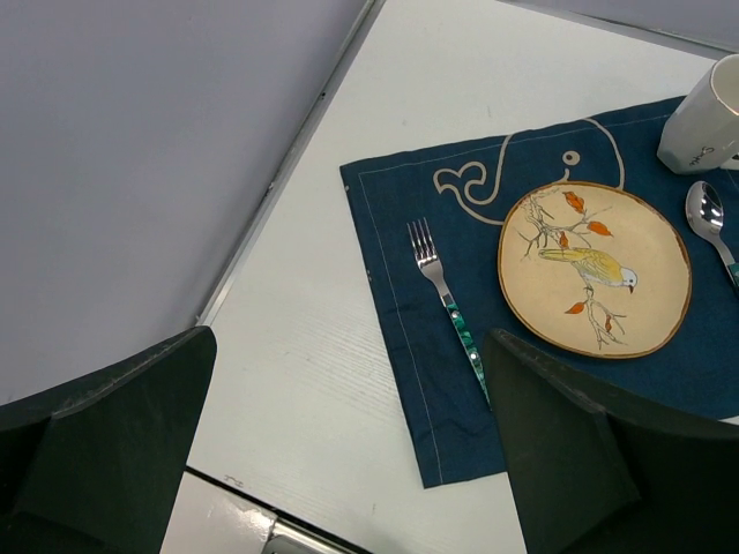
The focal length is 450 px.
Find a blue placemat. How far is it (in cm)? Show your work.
Position in the image: (606, 149)
Edges: (381, 328), (712, 248)
Size in the image = sqrt((712 - 381)**2 + (328 - 248)**2) = 341 px
True size ~ 37.4 cm
Depth = focal length * true size / size in the image = 450 * 37.4 / 341 = 49.4 cm
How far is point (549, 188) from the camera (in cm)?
49.6
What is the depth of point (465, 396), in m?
0.444
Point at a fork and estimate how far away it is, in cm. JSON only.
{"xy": [424, 251], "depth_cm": 49.8}
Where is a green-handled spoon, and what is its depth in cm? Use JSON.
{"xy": [704, 210], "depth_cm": 48.3}
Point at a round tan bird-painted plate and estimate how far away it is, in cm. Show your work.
Position in the image: (594, 266)
Edges: (499, 251), (689, 289)
Size in the image = sqrt((689 - 499)**2 + (289 - 251)**2) = 194 px
True size ~ 19.2 cm
Depth = focal length * true size / size in the image = 450 * 19.2 / 194 = 44.5 cm
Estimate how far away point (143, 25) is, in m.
0.300
